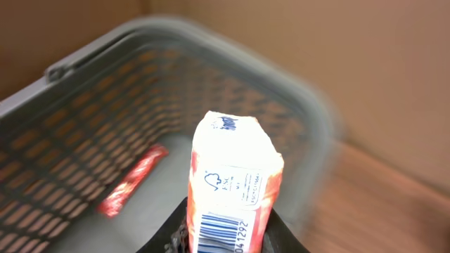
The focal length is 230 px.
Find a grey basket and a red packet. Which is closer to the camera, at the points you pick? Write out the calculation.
Grey basket: pixel (84, 67), depth ≈ 26.2 cm
Red packet: pixel (133, 179), depth ≈ 42.9 cm
Comparison: 26.2 < 42.9
Closer to the camera: grey basket
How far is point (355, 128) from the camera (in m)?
0.539
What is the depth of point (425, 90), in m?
0.397
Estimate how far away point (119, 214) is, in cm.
40.6
